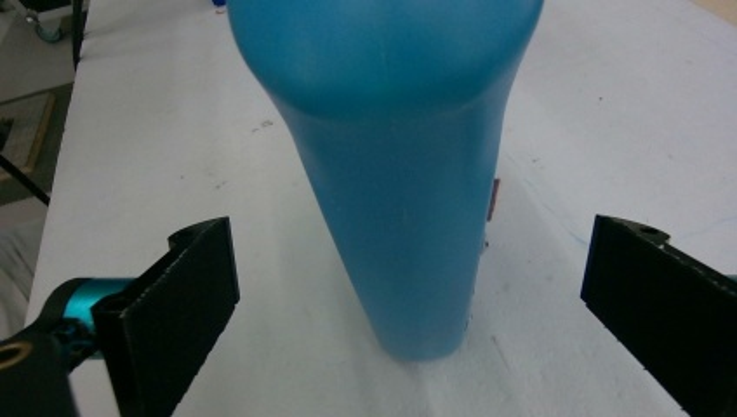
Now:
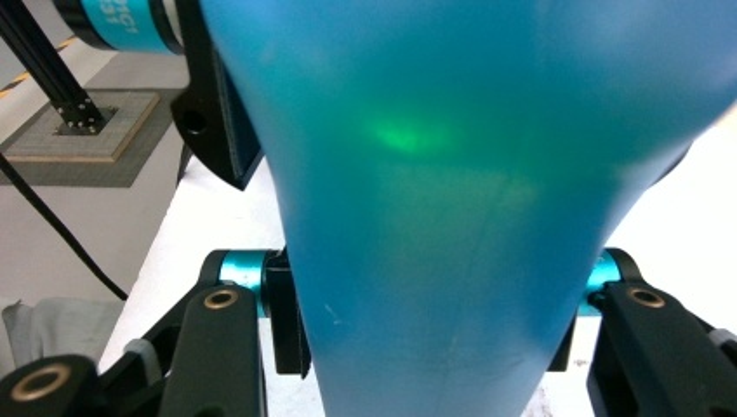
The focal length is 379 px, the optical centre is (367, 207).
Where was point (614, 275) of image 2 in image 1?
out of view
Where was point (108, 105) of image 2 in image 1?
out of view
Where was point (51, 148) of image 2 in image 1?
out of view
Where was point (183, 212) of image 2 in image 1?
[89, 80]
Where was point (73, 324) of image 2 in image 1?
[38, 227]
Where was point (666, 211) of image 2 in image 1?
out of view
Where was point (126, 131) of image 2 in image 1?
[31, 137]
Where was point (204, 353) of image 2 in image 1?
on the gripper
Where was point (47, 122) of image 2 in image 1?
out of view
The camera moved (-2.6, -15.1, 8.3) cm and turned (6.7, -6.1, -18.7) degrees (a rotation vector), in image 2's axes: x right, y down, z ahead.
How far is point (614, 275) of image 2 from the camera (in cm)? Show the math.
Match in image 1: out of view, so can't triangulate
Depth ≈ 8.3 cm
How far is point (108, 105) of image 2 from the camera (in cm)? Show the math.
Match in image 1: out of view, so can't triangulate
Depth ≈ 158.5 cm
